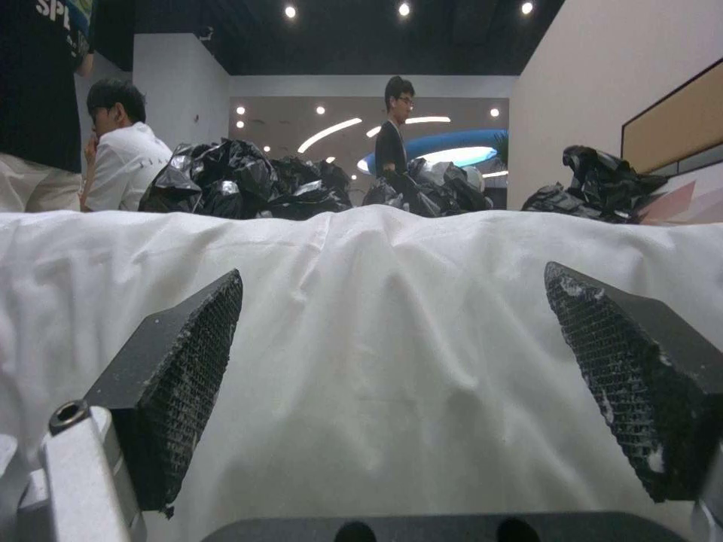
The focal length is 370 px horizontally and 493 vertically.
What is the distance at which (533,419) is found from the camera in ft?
0.490

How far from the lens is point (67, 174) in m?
1.027

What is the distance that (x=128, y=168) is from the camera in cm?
130.0

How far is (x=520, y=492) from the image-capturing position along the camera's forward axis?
0.475ft

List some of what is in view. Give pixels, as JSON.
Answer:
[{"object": "white cover", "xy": [377, 300]}]
